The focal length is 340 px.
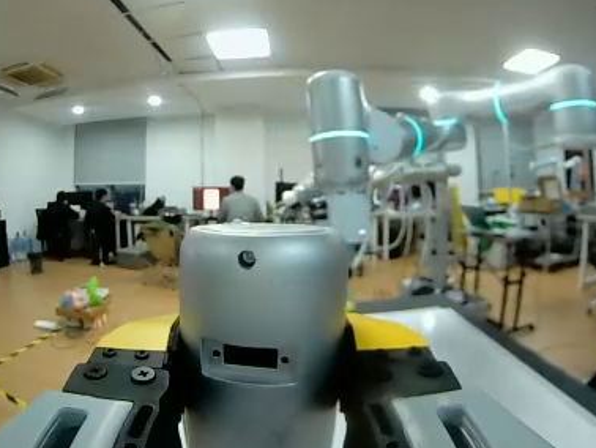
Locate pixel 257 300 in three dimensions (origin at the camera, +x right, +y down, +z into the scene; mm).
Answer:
(-9, 18, 78)

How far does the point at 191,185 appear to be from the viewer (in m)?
5.088

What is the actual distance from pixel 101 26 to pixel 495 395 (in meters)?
3.389

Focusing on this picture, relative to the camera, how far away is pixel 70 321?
2.264m

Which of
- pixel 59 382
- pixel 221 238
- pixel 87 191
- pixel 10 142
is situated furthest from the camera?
pixel 87 191

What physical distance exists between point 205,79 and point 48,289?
10.454ft

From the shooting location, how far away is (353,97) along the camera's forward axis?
516mm

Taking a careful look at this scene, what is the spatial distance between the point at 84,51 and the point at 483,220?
407.8 centimetres

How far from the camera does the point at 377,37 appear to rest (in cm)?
298.2

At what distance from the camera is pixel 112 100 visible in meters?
4.064

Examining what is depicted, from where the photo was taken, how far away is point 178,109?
4846 mm

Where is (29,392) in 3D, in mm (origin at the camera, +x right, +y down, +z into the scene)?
(-1408, 1008, 1214)

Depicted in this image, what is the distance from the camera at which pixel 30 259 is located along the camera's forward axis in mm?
3458

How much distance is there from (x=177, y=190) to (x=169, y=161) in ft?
1.587

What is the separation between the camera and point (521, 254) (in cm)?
340.7

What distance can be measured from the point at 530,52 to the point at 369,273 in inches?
135.72

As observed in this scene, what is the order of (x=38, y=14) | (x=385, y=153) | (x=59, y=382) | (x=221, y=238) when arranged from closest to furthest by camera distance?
1. (x=221, y=238)
2. (x=385, y=153)
3. (x=59, y=382)
4. (x=38, y=14)

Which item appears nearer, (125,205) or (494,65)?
(494,65)

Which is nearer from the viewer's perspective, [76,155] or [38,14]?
[38,14]

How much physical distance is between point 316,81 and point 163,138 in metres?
5.122

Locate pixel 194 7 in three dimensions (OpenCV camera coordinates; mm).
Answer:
(-837, -1776, 2239)

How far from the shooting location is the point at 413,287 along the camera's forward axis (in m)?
2.457

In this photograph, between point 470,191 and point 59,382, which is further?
point 470,191
